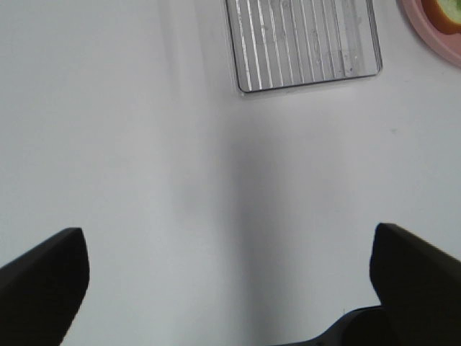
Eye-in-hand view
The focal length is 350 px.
<question>After going 0.2 metres forward, am I still short of the orange-brown crust?</question>
<answer>Yes.</answer>
<question>Estimate the vertical offset, in the gripper frame, from the end-effector axis to the orange-brown crust.</question>
<answer>Measured in the wrist cam image, the orange-brown crust's vertical distance from the end effector's aim line is 0.069 metres up.</answer>
<question>Please say if the orange-brown crust is on the left or right of the tool.</question>
<answer>The orange-brown crust lies to the gripper's right.</answer>
